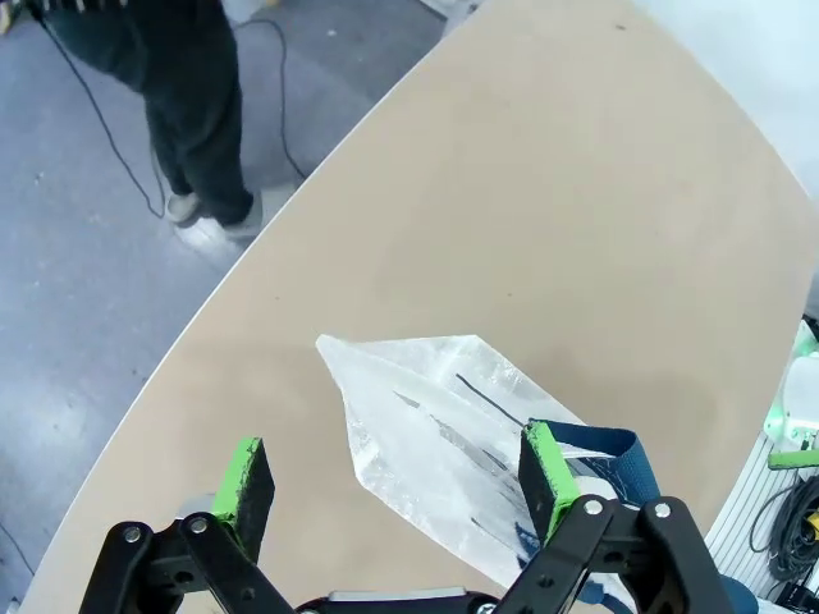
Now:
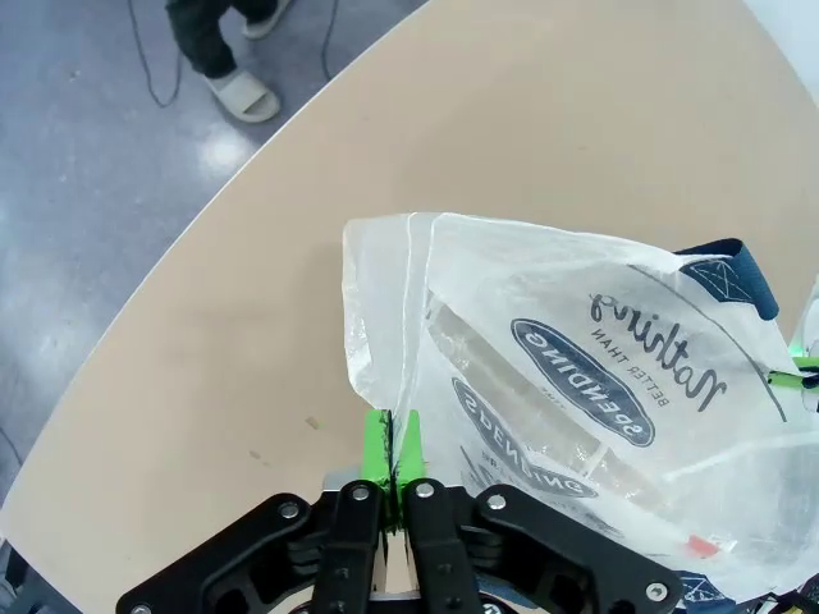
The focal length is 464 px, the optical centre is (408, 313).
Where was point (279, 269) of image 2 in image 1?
[214, 461]
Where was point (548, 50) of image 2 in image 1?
[476, 188]
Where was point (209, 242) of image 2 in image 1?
[146, 435]
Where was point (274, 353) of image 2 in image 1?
hidden
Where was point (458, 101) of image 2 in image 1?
[377, 270]
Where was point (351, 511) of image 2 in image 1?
on the gripper
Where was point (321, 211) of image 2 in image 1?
[246, 404]
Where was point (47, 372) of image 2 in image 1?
[40, 473]
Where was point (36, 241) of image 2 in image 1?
[18, 345]
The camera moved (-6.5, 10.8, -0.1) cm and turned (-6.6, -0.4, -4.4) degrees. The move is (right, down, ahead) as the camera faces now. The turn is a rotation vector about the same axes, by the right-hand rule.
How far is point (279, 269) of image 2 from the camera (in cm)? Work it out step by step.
Match in image 1: (214, 461)
Lens distortion: too large to triangulate
Depth: about 37.5 cm
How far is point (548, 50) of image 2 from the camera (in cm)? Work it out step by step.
Match in image 1: (476, 188)
Lens distortion: too large to triangulate
Depth: about 40.3 cm
